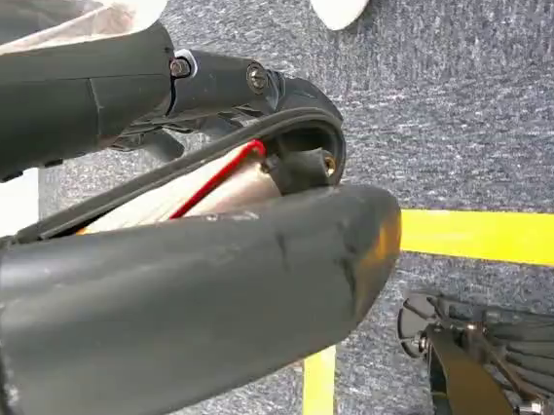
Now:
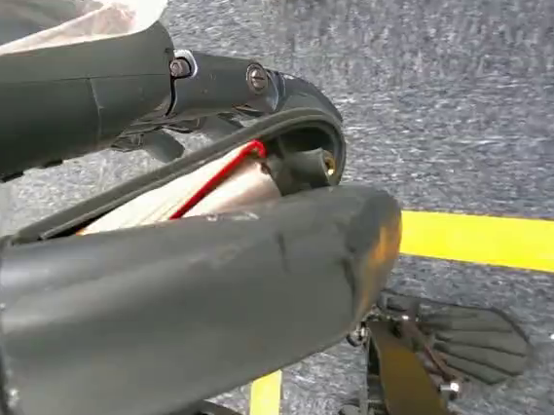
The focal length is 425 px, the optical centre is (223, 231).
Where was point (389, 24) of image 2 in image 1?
[441, 12]
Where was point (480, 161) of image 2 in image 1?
[552, 153]
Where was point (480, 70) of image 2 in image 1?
[549, 53]
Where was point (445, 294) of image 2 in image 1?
[516, 301]
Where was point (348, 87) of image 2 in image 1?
[397, 82]
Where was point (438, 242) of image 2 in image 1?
[505, 243]
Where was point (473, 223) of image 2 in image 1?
[546, 222]
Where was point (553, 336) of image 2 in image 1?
out of view
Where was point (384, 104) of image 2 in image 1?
[438, 98]
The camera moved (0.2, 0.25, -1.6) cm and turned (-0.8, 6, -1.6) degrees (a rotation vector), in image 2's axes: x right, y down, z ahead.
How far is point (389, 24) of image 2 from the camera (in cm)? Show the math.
In image 1: (441, 12)
Lens distortion: small
Corrected for the turn = (441, 12) rotated by (0.8, -6, 1.6) degrees = (394, 20)
Parallax in x = 394 - 389 = 5 px, too small to triangulate
Depth by eye ≈ 58.4 cm
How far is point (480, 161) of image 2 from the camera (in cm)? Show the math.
In image 1: (552, 153)
Lens distortion: small
Corrected for the turn = (552, 153) rotated by (0.8, -6, 1.6) degrees = (489, 161)
Parallax in x = 489 - 480 = 9 px, too small to triangulate
Depth by eye ≈ 52.7 cm
